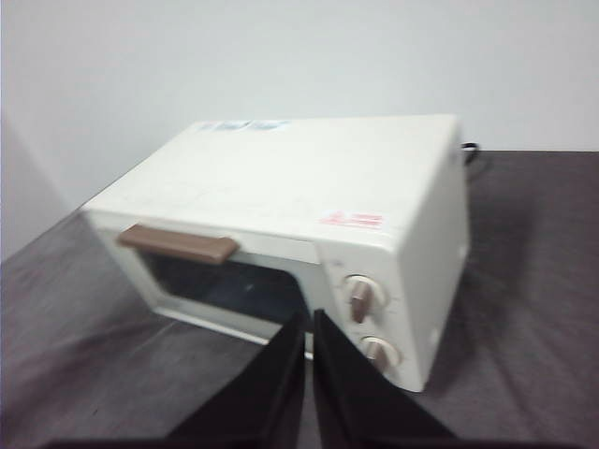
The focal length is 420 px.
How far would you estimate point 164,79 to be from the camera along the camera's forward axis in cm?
91.9

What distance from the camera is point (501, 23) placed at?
603mm

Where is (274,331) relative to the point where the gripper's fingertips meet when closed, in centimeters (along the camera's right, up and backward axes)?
(-3.7, -9.0, -34.1)

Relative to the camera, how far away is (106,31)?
894 mm

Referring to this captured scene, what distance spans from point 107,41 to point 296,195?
776 millimetres

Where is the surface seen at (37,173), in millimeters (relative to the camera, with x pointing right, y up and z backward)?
(-906, 168, -1428)

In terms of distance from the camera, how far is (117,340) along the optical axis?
584 mm

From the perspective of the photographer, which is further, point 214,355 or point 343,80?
point 343,80

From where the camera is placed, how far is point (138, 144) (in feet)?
3.636

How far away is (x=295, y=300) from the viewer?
40.5 centimetres

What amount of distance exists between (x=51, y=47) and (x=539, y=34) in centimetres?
102.0

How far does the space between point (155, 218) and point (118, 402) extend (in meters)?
0.245

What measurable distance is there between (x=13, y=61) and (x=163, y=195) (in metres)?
0.966

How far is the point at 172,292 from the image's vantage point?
0.542m

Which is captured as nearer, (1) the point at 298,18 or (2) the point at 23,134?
(1) the point at 298,18

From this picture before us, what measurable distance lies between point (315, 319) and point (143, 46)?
92.3 cm

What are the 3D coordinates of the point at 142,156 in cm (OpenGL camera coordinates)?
(-44.0, 17.9, -113.5)

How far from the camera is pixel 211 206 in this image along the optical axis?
0.397m

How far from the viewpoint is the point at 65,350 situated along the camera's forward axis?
0.591 meters

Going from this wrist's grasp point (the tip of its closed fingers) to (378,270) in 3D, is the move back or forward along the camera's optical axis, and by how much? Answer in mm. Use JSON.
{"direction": "forward", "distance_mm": 184}

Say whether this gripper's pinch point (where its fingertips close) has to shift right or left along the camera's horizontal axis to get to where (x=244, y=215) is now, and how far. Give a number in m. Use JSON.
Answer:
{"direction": "left", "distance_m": 0.056}

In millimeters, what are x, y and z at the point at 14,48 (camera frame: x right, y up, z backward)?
(-725, 435, -1043)

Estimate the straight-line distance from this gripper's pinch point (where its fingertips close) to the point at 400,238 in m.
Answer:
0.187

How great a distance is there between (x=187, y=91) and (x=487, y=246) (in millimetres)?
687

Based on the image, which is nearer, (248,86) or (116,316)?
(116,316)

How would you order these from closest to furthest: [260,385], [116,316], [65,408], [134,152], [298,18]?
[260,385] < [65,408] < [116,316] < [298,18] < [134,152]

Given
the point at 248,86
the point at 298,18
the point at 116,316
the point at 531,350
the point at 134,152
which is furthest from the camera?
the point at 134,152
